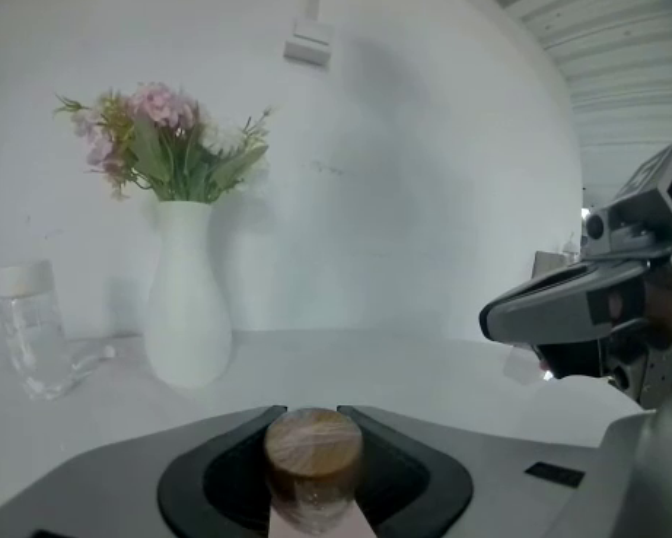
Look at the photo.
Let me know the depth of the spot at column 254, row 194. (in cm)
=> 35.7cm.
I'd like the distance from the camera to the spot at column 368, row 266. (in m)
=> 0.456m.
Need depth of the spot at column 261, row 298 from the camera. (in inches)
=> 15.0in.
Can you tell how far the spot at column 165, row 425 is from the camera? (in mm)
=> 134mm.
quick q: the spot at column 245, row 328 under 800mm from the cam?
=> Yes.
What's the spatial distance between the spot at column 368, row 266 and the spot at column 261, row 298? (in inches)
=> 8.8in.
